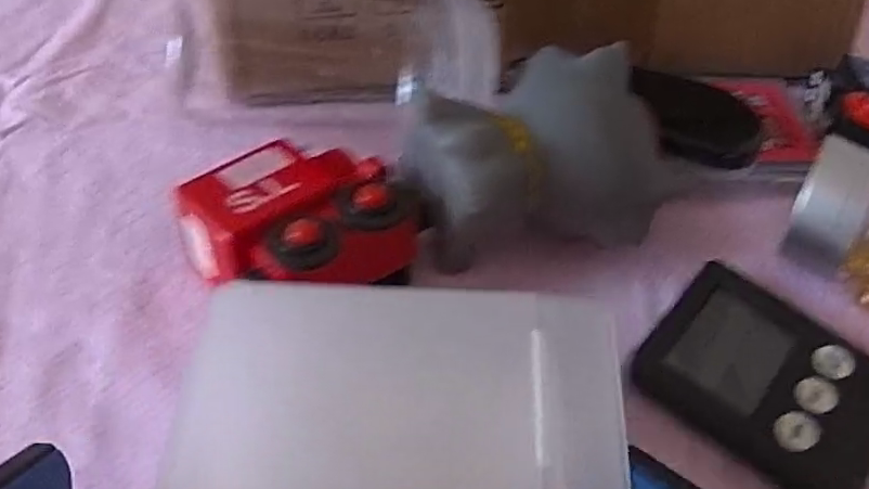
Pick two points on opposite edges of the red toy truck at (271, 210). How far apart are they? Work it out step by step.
Physical size: about 6.2 cm
Opposite edges: (178, 210), (418, 212)
Size in pixels = sqrt((418 - 178)^2 + (212 - 210)^2) = 240 px
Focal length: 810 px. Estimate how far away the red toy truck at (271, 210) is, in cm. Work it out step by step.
Depth = focal length * physical size / size in pixels = 810 * 6.2 / 240 = 20.9 cm
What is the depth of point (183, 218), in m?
0.212
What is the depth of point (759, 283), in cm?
21.4
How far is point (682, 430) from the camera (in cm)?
18.2
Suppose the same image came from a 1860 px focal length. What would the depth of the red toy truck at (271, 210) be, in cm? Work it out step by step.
Depth = focal length * physical size / size in pixels = 1860 * 6.2 / 240 = 48.0 cm
